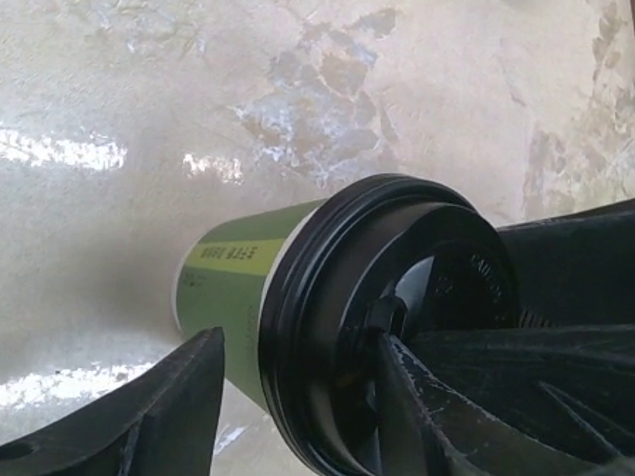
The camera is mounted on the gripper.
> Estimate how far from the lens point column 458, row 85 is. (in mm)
It's about 338 mm away.
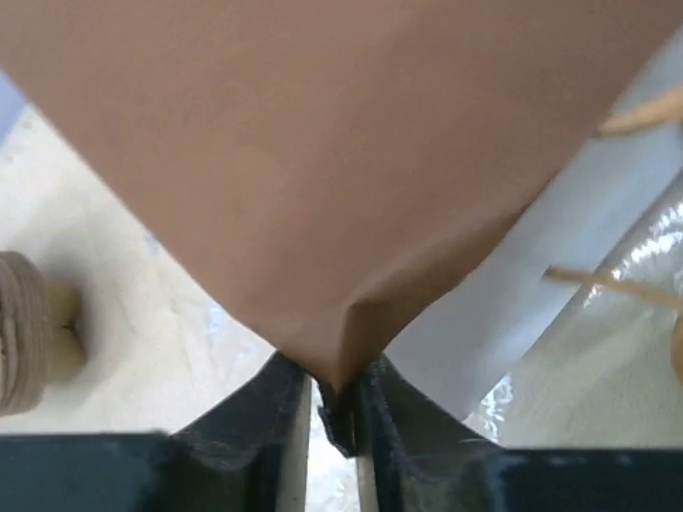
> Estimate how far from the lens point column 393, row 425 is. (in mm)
It's about 84 mm away.
